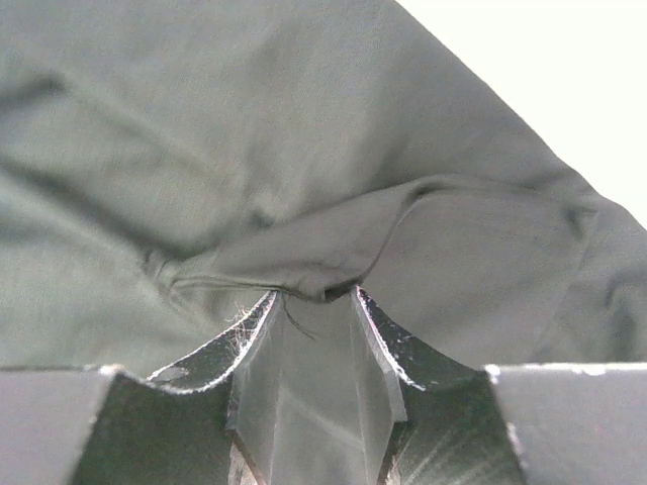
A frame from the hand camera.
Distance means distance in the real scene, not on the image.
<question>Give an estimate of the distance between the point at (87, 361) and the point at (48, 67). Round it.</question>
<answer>It's about 5 inches.</answer>
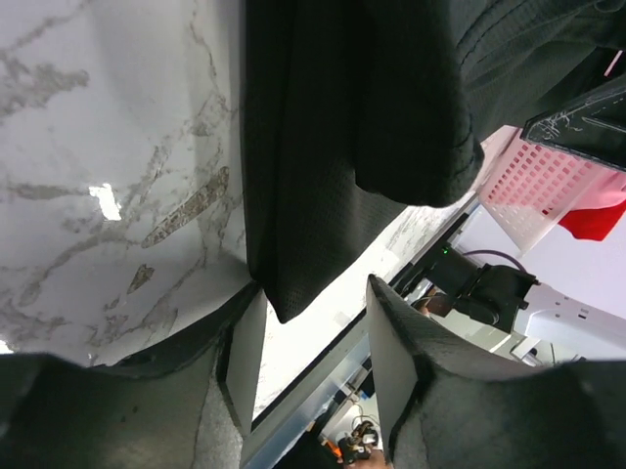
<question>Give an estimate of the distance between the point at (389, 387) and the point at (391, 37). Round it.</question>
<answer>It's about 3 inches.</answer>
